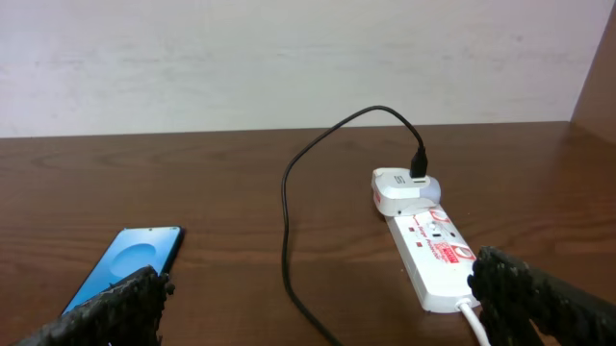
The phone at (x=144, y=246) sits on which side of the fingers, left or right?
Answer: left
How much farther forward along the gripper's axis is the phone at (x=144, y=246) than the fingertips, in cm?
Answer: ~19.0 centimetres
